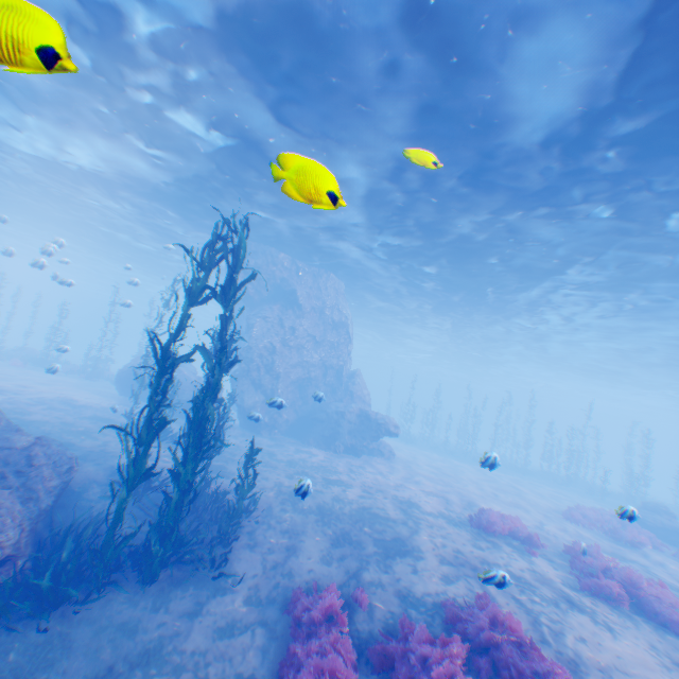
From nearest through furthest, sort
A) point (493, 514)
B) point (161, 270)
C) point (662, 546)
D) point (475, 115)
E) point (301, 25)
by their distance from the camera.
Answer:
point (301, 25), point (475, 115), point (493, 514), point (662, 546), point (161, 270)

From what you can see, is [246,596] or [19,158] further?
[19,158]

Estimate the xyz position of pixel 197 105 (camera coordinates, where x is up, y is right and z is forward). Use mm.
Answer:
(8511, -5153, 12352)

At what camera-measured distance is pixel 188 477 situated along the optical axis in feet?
25.7

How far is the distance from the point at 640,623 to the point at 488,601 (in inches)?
180

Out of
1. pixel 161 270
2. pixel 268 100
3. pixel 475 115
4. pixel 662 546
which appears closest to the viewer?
pixel 475 115

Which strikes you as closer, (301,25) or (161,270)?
(301,25)

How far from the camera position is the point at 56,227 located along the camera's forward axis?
32.6 metres

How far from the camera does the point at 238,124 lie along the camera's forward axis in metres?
12.8

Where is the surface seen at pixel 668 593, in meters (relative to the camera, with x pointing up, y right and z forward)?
(-7.31, 9.48, 9.77)

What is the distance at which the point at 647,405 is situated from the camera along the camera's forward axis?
180 ft

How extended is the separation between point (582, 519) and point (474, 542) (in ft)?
34.4

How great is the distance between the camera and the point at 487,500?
18312 millimetres

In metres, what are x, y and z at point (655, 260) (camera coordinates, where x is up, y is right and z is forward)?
(3.54, 14.12, 15.19)

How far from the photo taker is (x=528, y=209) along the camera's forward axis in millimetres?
13766

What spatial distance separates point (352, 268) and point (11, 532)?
21675 millimetres

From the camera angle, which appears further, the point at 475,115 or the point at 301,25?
the point at 475,115

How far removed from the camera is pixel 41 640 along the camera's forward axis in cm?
596

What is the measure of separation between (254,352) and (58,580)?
1557 cm

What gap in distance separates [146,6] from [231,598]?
15.2m

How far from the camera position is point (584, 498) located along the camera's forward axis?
2727 centimetres

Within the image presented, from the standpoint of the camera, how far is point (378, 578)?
8.68 metres

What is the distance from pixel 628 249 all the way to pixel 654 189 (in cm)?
436
